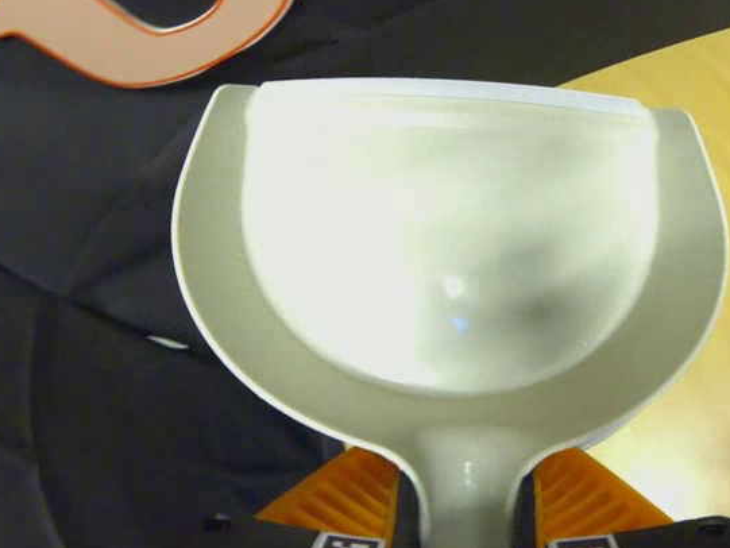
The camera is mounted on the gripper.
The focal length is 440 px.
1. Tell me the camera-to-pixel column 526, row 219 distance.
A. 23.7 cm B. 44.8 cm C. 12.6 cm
C.
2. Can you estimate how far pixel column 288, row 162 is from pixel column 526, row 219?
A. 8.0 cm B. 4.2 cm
A.
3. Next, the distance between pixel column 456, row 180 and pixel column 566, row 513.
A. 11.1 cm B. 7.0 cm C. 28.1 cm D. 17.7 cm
A.
